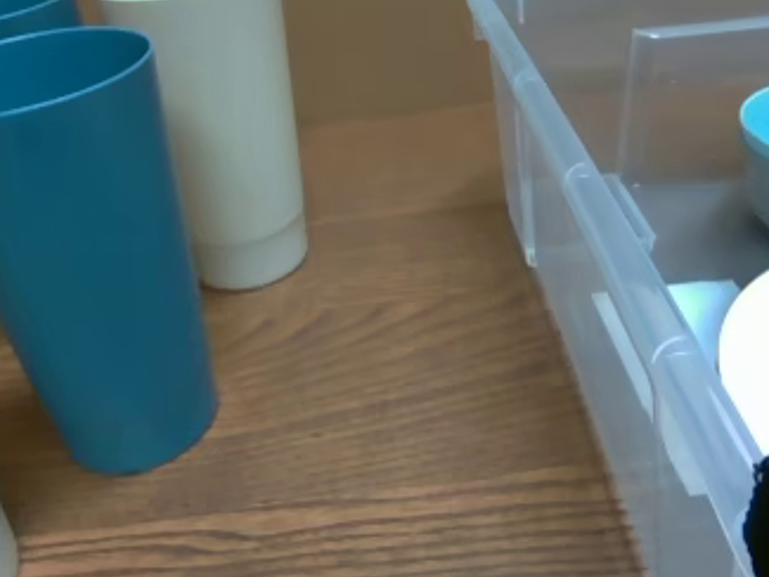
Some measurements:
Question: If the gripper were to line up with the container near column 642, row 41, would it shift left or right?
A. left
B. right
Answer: B

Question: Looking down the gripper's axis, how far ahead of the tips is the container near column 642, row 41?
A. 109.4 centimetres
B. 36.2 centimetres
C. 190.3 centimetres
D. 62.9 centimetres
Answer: B

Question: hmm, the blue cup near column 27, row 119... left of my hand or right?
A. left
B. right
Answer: A

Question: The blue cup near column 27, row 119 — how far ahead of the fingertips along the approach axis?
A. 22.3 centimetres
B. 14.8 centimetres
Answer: B

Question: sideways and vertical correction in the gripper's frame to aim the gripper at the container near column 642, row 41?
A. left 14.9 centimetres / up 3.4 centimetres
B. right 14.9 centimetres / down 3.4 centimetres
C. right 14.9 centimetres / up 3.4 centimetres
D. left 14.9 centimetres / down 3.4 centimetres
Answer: B

